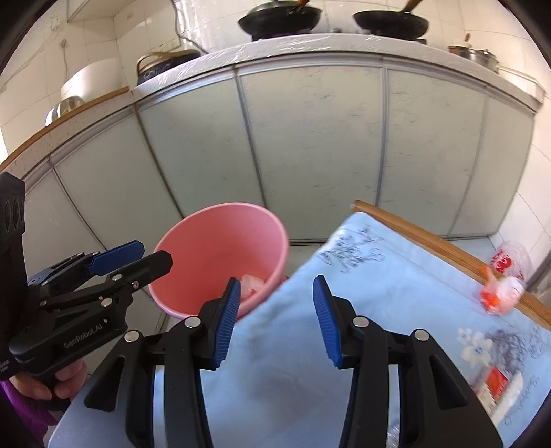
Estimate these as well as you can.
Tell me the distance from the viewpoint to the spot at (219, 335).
3.0 inches
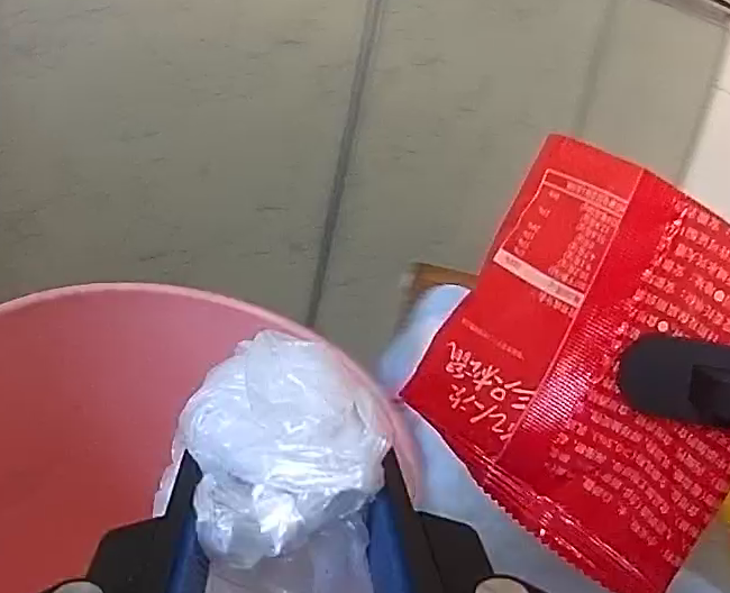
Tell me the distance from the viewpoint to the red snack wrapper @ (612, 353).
6.2 inches
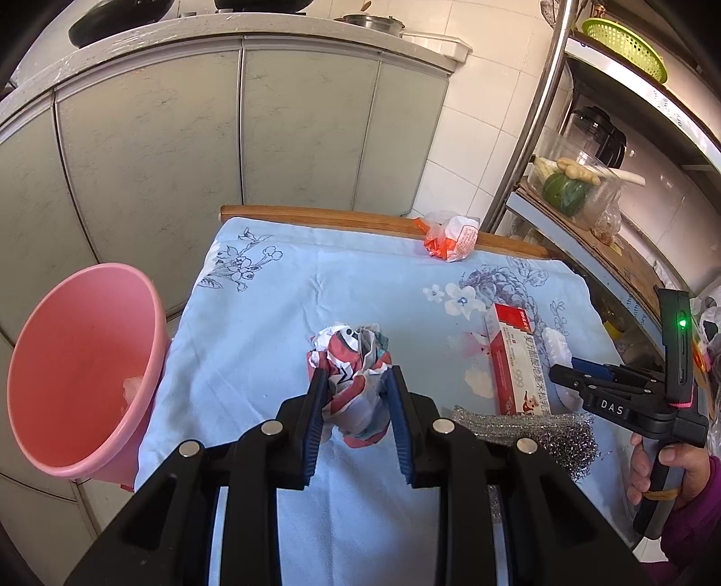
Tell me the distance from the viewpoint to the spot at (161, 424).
5.5 inches
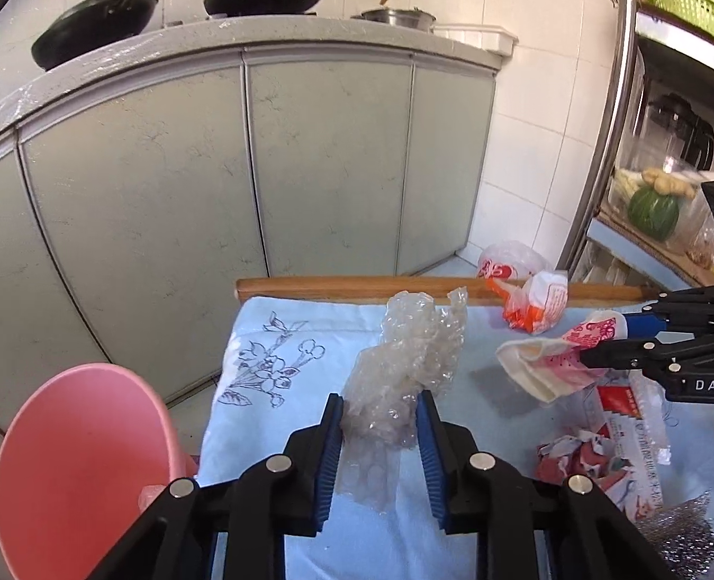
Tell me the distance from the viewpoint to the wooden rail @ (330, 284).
11.8 inches
